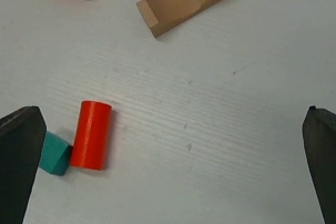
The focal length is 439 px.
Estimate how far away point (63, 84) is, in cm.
36.0
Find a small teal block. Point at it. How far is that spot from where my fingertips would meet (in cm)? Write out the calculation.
Where the fingertips would meet: pixel (170, 117), depth ≈ 14.9 cm
Small teal block: pixel (53, 154), depth ≈ 31.9 cm
Ahead = object depth - fingertip depth = 31.9 - 14.9 = 17.0 cm
Right of the fingertips ≈ -8.5 cm
Down from the fingertips ≈ 5.1 cm
Straight-line distance = √(ahead² + right² + down²) = √(17.0² + (-8.5)² + 5.1²) = 19.7 cm
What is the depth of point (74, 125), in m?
0.348
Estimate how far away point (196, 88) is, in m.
0.345
